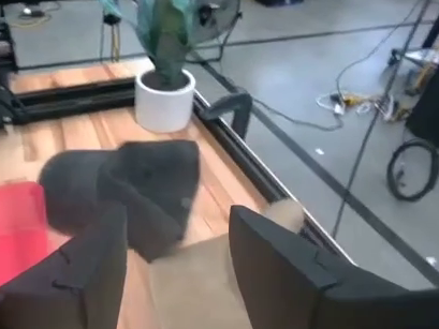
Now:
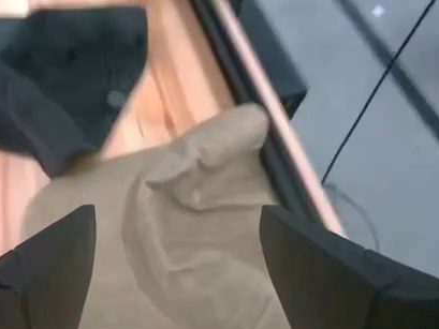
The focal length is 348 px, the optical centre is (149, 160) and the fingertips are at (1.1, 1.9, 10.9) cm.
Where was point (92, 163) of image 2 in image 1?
[179, 248]
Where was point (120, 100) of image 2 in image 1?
[189, 203]
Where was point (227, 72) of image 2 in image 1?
[257, 183]
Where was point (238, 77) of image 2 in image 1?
[269, 184]
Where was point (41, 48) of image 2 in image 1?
[133, 168]
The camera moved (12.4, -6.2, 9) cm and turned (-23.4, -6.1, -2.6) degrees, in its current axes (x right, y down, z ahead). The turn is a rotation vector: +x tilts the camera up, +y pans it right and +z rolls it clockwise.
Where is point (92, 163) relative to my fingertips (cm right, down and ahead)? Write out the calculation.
In image 1: (179, 248)
Lens distortion: small
Without the rotation = (179, 248) rotated by (23.4, 6.1, 2.6) degrees = (216, 106)
Disparity in x = 216 - 92 = 124 px
Pixels from centre = 216 - 149 = 67 px
Depth = (focal length * move right - pixels from centre * move ahead) / disparity = (348 * 12.4 - 67 * 9) / 124 = (4315.2 - 603) / 124 = 3712.2 / 124 = 29.9 cm
Right of the camera = (x - centre x) * depth / focal length = (92 - 149) * 29.9 / 348 = -4.9 cm
Down from the camera = (y - centre y) * depth / focal length = (163 - 160) * 29.9 / 348 = 0.3 cm
Offset = (right, down, depth) - fingertips = (-4.9, 0.3, 29.9) - (1.1, 1.9, 10.9) = (-6.0, -1.6, 19.0) cm
Between the fingers? no
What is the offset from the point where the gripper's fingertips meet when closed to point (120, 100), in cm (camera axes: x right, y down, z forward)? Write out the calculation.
In image 1: (189, 203)
Lens distortion: small
Without the rotation = (189, 203) rotated by (23.4, 6.1, 2.6) degrees = (231, 60)
Disparity in x = 231 - 120 = 111 px
Pixels from centre = 231 - 149 = 82 px
Depth = (focal length * move right - pixels from centre * move ahead) / disparity = (348 * 12.4 - 82 * 9) / 111 = (4315.2 - 738) / 111 = 3577.2 / 111 = 32.2 cm
Right of the camera = (x - centre x) * depth / focal length = (120 - 149) * 32.2 / 348 = -2.7 cm
Down from the camera = (y - centre y) * depth / focal length = (100 - 160) * 32.2 / 348 = -5.6 cm
Offset = (right, down, depth) - fingertips = (-2.7, -5.6, 32.2) - (1.1, 1.9, 10.9) = (-3.8, -7.5, 21.3) cm
Between the fingers? no
